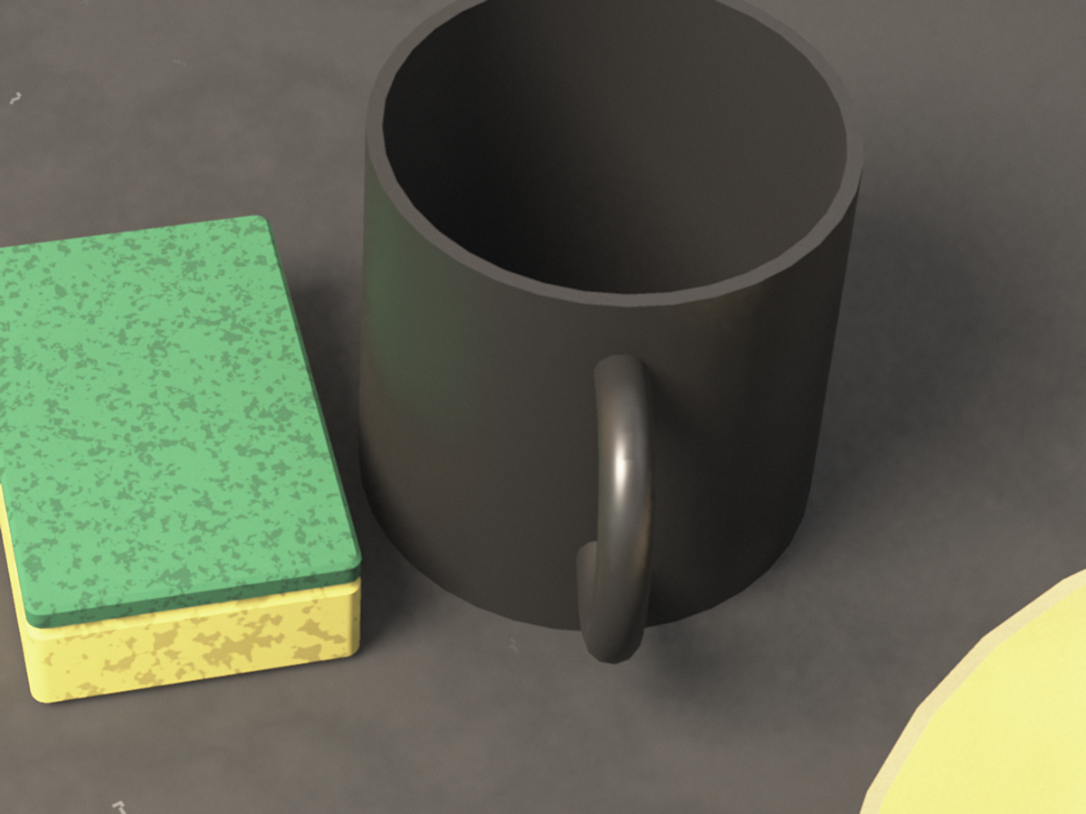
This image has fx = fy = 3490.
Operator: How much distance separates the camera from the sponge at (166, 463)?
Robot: 65.5 centimetres
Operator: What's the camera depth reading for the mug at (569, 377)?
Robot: 61.9 centimetres
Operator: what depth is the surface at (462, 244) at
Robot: 70.4 centimetres
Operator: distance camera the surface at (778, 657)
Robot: 66.8 centimetres
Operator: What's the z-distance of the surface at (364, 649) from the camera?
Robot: 66.4 centimetres
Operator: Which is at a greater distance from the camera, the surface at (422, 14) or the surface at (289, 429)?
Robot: the surface at (422, 14)
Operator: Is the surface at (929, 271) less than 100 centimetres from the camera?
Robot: yes
